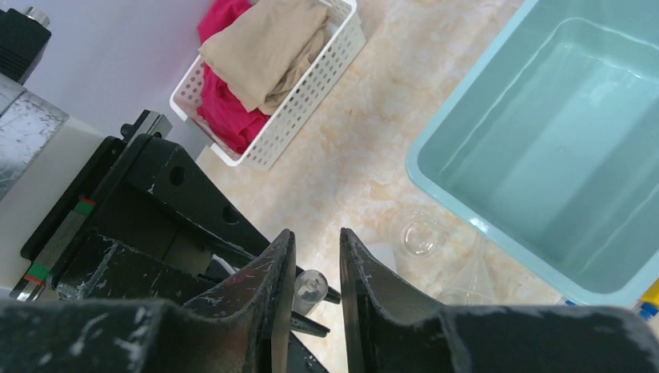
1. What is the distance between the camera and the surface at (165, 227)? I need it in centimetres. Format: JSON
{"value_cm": 14.7}
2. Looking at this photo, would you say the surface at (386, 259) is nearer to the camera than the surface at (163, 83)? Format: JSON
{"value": true}
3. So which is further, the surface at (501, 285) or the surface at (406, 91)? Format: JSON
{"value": "surface at (406, 91)"}
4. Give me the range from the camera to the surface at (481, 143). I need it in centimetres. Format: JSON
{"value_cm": 45.1}
